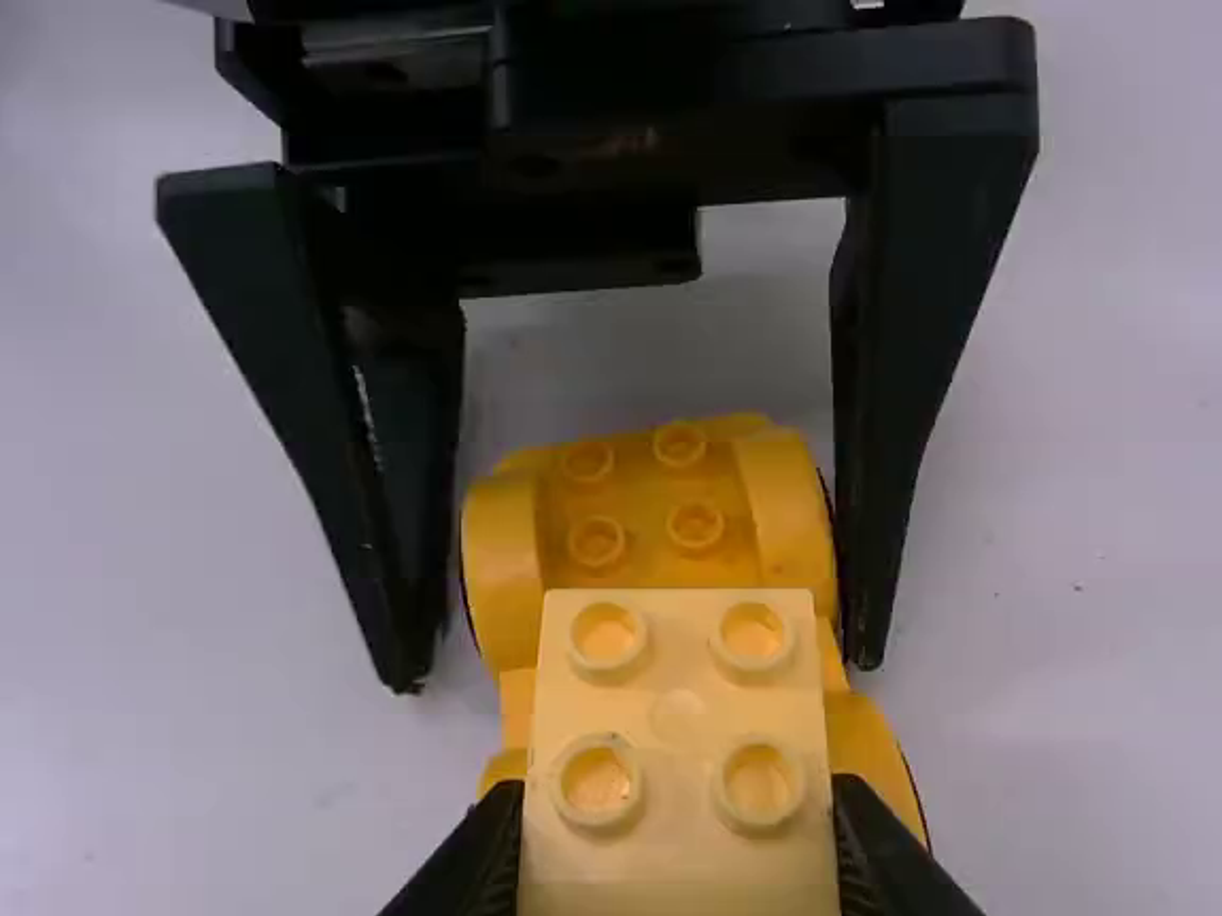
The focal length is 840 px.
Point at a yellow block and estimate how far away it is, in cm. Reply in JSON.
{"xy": [676, 866], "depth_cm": 8.1}
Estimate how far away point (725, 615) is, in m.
0.095
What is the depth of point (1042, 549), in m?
0.153
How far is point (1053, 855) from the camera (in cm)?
12.6
